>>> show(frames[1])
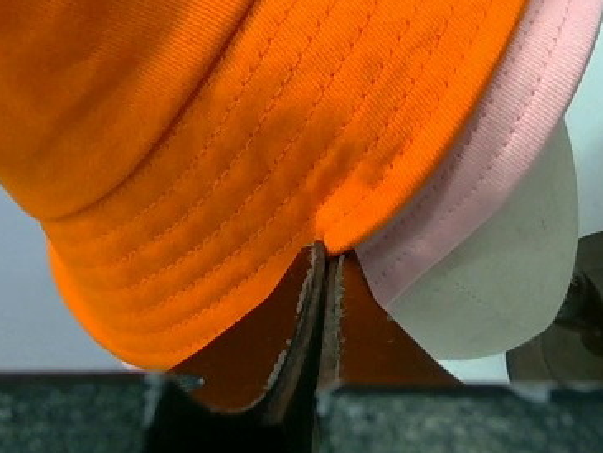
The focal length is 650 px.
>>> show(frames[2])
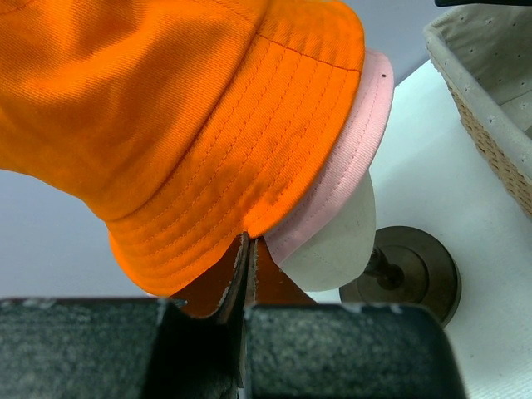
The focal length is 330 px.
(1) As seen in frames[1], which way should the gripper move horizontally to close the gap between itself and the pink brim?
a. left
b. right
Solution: b. right
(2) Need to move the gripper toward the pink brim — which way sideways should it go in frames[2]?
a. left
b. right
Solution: b. right
